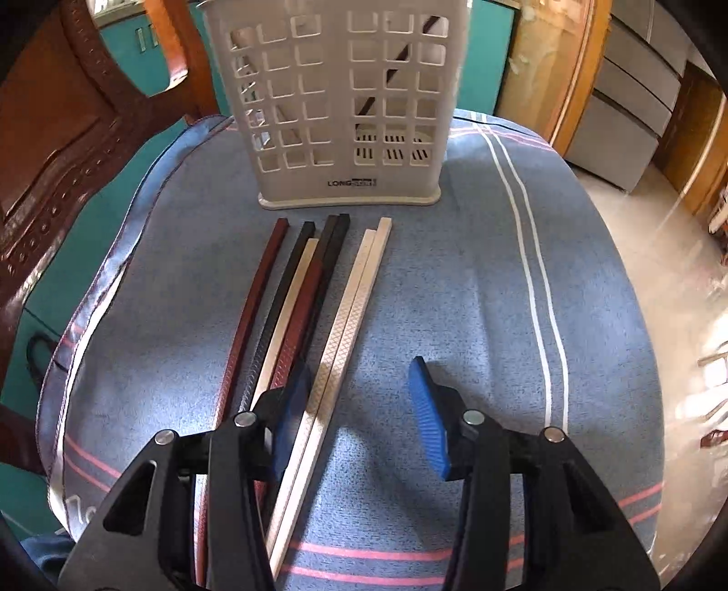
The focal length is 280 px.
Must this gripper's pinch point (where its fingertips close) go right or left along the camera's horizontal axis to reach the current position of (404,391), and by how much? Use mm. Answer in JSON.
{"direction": "right", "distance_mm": 19}

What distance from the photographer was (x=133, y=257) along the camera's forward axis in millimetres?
154

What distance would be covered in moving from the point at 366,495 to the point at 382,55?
20.2 cm

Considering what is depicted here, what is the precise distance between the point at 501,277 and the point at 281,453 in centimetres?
14.4

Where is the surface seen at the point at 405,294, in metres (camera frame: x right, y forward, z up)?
(0.024, 0.147, 0.001)

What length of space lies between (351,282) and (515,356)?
95 millimetres

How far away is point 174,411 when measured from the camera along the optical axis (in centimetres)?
11.1

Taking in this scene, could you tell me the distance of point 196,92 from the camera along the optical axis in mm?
195

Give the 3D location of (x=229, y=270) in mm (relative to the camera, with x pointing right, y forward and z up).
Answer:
(-79, 158, 16)

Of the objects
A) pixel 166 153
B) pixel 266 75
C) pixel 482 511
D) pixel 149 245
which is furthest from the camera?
pixel 166 153

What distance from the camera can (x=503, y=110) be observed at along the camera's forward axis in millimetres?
1033

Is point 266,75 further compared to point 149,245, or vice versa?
point 149,245

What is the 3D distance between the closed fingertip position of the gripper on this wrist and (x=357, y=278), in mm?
50

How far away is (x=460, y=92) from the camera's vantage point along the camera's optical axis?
1080 millimetres

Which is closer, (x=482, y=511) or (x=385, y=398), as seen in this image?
(x=482, y=511)

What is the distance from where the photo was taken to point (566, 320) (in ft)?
0.429

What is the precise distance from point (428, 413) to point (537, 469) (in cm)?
4.2

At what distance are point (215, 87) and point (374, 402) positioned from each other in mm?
348

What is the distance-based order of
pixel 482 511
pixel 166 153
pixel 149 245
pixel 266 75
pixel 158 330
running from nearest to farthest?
pixel 482 511 → pixel 266 75 → pixel 158 330 → pixel 149 245 → pixel 166 153

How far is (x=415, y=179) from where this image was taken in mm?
172

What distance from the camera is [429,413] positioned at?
0.086m

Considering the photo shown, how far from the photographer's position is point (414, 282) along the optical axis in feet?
0.493

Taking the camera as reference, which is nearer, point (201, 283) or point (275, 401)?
point (275, 401)

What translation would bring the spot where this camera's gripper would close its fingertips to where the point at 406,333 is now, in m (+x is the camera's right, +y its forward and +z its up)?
(0.022, 0.005, 0.018)

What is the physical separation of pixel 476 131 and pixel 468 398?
0.254 meters

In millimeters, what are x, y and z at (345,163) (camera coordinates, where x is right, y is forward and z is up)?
(-9, 163, 83)

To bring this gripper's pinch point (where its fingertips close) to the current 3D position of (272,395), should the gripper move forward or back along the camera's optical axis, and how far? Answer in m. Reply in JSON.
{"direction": "back", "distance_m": 0.037}
